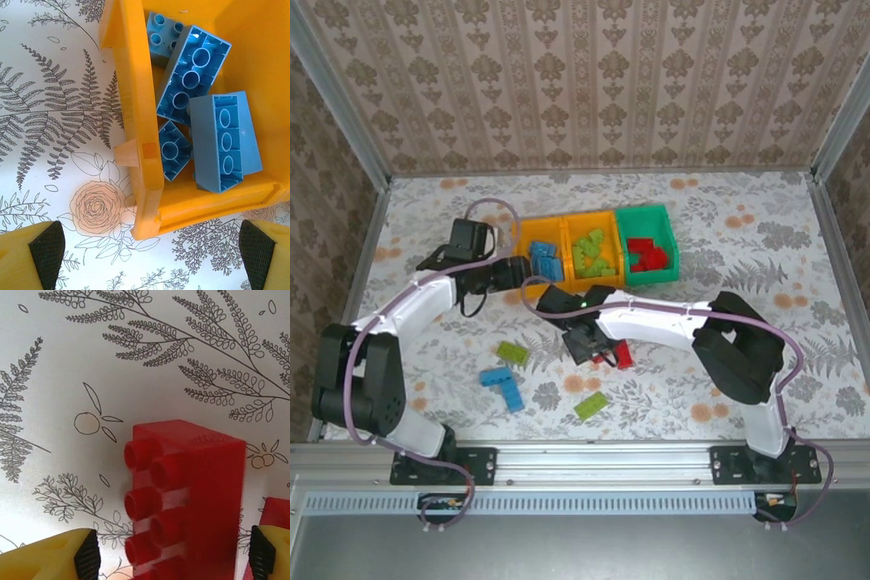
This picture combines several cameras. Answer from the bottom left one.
Move the end effector until it points at the red brick seen at (185, 511) — how far in each direction, sideways and vertical? Answer in a sentence.
Pointing the fingers straight at the red brick seen at (185, 511) calls for a shift of 0.2 cm to the right and 1.6 cm up.
